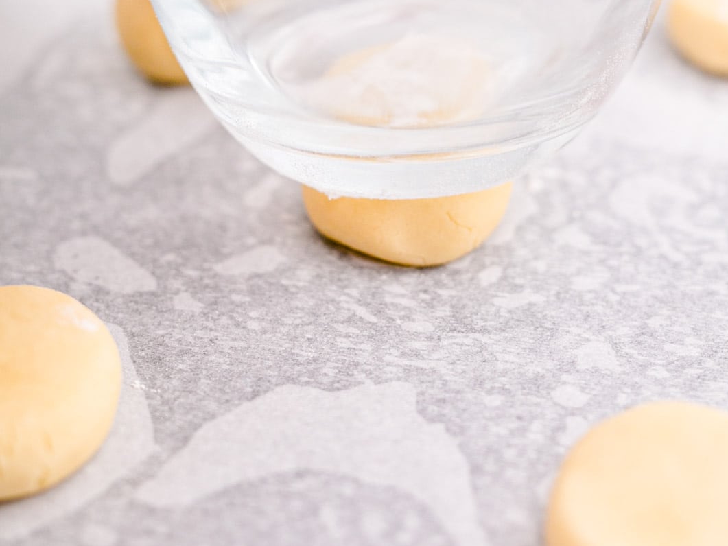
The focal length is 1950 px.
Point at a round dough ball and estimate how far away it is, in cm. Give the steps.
Pixel: (409, 225)
Opposite edges: (313, 223), (501, 218)
Span in pixels = sqrt((501 - 313)^2 + (223 - 218)^2) = 188 px
Actual span ≈ 3.7 cm
Depth = focal length * actual span / span in pixels = 1950 * 3.7 / 188 = 38.4 cm
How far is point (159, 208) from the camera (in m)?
0.410
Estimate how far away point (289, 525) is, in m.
0.326
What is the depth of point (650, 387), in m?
0.355
